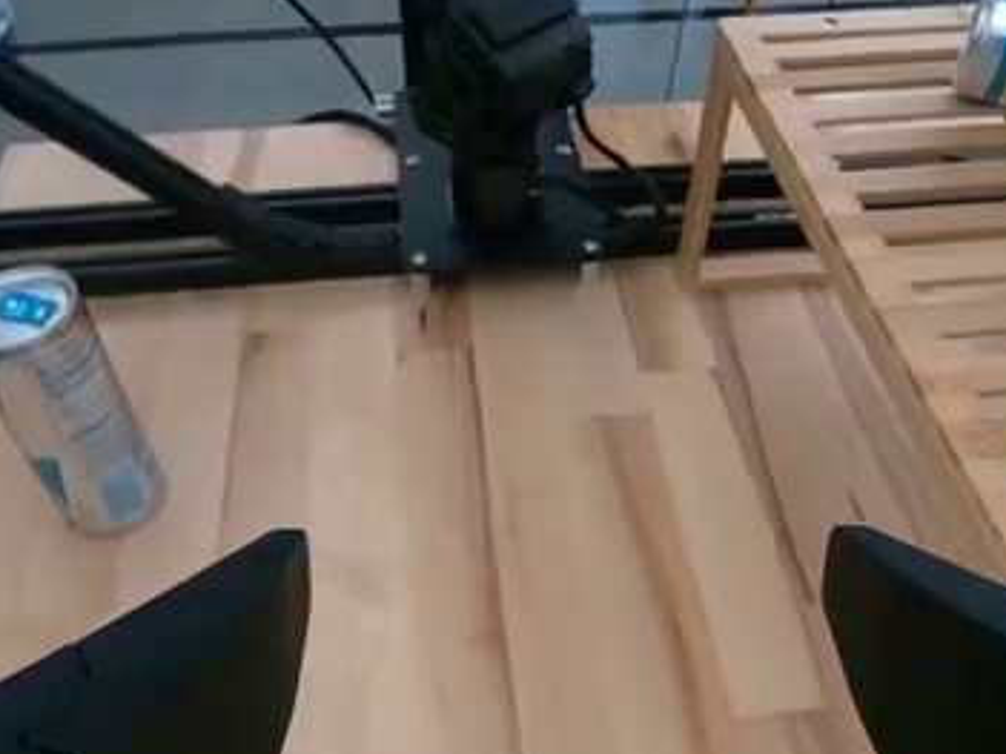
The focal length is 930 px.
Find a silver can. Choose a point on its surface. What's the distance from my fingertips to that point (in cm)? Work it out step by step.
Where the fingertips would meet: at (578, 558), depth ≈ 10.9 cm
Silver can: at (18, 322), depth ≈ 37.2 cm
Forward = object depth − fingertip depth = 37.2 − 10.9 = 26.3 cm
Right of the fingertips ≈ -20.0 cm
Down from the fingertips ≈ -5.0 cm
Straight-line distance = √(forward² + right² + down²) = √(26.3² + (-20.0)² + (-5.0)²) = 33.4 cm
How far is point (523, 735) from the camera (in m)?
0.392
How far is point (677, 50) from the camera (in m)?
2.425
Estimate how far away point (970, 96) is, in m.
0.406
